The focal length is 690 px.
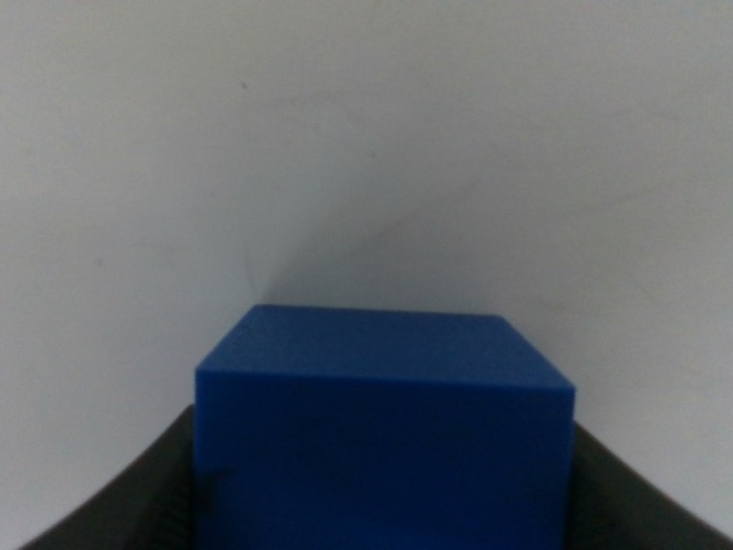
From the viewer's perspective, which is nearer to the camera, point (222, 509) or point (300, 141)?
point (222, 509)

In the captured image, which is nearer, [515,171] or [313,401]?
[313,401]

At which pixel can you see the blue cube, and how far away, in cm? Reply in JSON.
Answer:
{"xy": [379, 428], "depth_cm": 9.5}

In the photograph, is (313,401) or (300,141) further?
(300,141)

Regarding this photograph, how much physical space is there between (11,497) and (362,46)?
12.3cm

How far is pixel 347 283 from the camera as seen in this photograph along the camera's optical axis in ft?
0.47

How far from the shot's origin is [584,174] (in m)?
0.14

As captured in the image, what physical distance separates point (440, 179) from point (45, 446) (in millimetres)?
103

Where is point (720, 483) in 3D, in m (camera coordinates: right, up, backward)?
(0.075, -0.044, -0.152)

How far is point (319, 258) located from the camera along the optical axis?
14.3 cm

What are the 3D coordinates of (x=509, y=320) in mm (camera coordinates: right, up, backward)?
(30, -9, -146)

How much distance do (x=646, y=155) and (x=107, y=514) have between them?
12.0 centimetres

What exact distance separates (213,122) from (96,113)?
0.02 m

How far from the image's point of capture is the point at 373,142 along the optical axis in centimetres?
14.1

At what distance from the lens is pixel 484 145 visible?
0.465ft

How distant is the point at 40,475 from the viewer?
148 mm

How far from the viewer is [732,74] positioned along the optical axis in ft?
0.47

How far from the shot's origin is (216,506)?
95 millimetres
